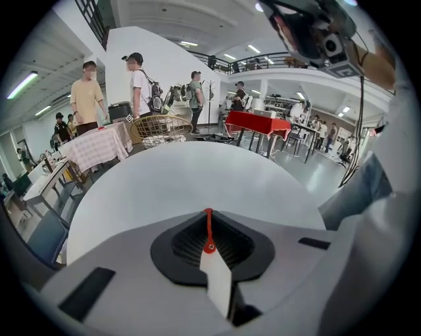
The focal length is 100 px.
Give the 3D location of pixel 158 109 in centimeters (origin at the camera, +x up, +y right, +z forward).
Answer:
(67.8, -61.3, 101.7)

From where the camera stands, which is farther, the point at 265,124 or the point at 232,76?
the point at 232,76

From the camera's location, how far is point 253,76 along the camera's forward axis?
355.7 centimetres

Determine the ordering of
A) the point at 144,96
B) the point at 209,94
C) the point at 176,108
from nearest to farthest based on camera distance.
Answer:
the point at 144,96 → the point at 176,108 → the point at 209,94

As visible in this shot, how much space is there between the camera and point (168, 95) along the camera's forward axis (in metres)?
1.053

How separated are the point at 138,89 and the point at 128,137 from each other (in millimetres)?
801

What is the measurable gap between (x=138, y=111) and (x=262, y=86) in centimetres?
512.3

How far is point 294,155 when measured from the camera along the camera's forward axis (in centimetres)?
202.5

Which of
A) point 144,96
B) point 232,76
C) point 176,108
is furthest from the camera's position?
point 232,76

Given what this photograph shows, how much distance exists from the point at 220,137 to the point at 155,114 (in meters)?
1.450

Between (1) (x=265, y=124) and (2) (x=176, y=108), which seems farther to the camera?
(2) (x=176, y=108)

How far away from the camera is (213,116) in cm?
369.7

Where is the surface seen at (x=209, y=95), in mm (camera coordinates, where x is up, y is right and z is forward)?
(2549, -27, 3152)

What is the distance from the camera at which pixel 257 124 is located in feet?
3.573

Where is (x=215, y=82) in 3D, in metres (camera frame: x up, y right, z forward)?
(3.117, 0.241, 3.053)

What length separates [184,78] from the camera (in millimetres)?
2516

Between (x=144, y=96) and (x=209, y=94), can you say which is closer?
(x=144, y=96)

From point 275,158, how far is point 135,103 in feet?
7.955

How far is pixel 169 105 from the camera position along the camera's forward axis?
1087 millimetres

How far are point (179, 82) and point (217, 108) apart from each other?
1.685 metres

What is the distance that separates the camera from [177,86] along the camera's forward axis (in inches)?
99.74

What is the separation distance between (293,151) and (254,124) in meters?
2.020

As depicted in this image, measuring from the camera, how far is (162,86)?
229.2 centimetres
